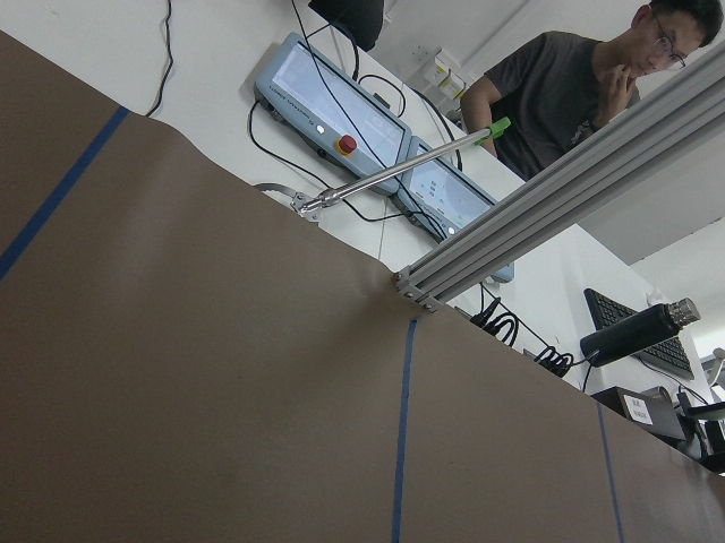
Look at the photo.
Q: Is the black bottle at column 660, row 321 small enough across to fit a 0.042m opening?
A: No
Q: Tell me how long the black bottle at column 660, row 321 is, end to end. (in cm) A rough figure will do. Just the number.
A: 23
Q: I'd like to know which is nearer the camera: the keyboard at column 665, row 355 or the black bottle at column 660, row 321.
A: black bottle
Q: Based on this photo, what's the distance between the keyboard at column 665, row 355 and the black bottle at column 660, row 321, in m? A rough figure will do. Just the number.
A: 0.41
